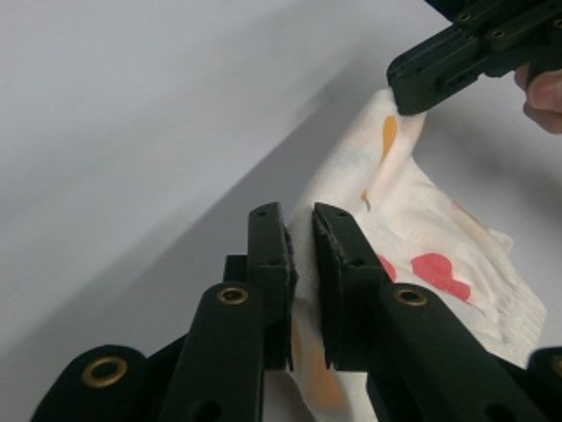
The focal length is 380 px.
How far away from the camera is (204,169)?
17.5 centimetres

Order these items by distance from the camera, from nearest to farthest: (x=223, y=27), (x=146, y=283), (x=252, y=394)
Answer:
(x=252, y=394), (x=146, y=283), (x=223, y=27)

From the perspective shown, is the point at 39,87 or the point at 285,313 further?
the point at 39,87

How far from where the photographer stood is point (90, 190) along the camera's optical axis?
146 millimetres

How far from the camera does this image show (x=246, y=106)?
0.682 ft

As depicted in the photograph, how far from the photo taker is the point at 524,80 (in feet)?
0.678

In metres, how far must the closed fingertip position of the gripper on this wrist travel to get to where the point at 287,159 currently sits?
0.093

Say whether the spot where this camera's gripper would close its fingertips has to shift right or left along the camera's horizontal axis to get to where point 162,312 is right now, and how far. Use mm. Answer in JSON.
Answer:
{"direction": "left", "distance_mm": 47}

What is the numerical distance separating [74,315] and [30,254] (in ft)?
0.086

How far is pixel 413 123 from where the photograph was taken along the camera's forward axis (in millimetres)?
200

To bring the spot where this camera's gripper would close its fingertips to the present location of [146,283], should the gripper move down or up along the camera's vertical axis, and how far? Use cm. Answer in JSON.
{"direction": "down", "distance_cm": 1.9}

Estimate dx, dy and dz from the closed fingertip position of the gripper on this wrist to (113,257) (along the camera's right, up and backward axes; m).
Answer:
(-0.066, -0.009, -0.022)

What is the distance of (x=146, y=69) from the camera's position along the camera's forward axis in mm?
191

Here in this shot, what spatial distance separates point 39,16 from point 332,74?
0.566 feet

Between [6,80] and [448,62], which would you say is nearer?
[6,80]

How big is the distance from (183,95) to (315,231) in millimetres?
120

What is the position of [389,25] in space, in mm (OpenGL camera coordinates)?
(94, 162, -337)

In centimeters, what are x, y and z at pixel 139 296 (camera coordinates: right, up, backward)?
(-5.1, -3.0, -13.4)

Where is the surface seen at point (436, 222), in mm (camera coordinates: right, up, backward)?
(77, -6, -194)

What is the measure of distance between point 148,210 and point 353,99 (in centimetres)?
16.2

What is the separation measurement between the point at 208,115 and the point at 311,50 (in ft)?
0.367

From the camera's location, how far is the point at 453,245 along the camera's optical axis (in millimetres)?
188

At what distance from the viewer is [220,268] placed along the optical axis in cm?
15.3

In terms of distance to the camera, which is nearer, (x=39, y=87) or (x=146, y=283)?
(x=146, y=283)

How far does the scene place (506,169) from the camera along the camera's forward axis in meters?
0.295

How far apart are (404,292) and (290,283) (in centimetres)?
2.4

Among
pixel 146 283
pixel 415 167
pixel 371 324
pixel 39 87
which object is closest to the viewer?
pixel 371 324
